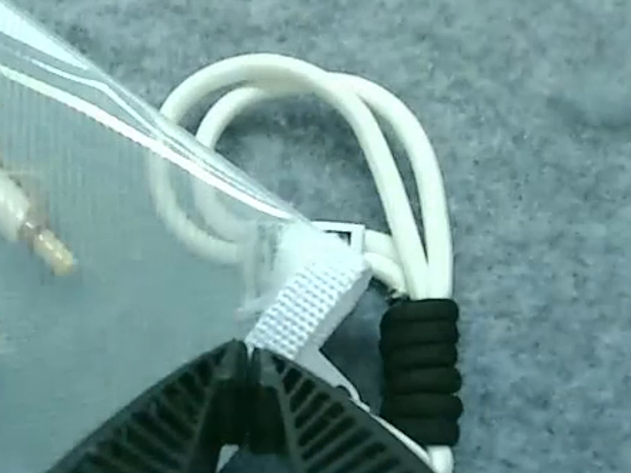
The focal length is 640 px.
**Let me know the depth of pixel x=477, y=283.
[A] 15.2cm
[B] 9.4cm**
[A] 15.2cm

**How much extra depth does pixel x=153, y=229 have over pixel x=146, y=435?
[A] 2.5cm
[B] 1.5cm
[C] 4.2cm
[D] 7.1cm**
[C] 4.2cm

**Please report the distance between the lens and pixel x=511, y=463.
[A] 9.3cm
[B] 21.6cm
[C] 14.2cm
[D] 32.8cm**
[C] 14.2cm

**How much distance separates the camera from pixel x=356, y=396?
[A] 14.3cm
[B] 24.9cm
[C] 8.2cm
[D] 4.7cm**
[A] 14.3cm

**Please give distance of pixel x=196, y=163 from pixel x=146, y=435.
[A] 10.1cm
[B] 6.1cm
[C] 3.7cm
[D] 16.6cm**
[B] 6.1cm

